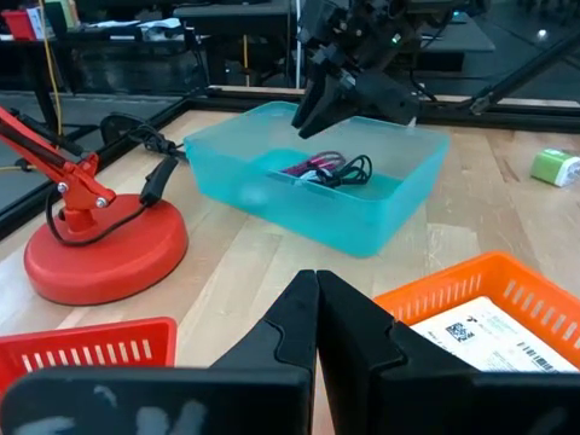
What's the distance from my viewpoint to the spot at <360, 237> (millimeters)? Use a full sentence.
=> The distance from the camera to the spot at <360, 237> is 356 mm.
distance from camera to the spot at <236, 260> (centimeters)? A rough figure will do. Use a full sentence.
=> The spot at <236, 260> sits 37 cm from the camera.
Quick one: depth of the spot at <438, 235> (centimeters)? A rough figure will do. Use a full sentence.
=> The distance from the camera to the spot at <438, 235> is 40 cm.
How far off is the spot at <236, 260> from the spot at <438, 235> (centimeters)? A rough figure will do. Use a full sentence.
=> distance from the spot at <438, 235> to the spot at <236, 260> is roughly 20 cm
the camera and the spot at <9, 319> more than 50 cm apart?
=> no
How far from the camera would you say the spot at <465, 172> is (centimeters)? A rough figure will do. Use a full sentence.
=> From where the picture was taken, the spot at <465, 172> is about 52 cm away.
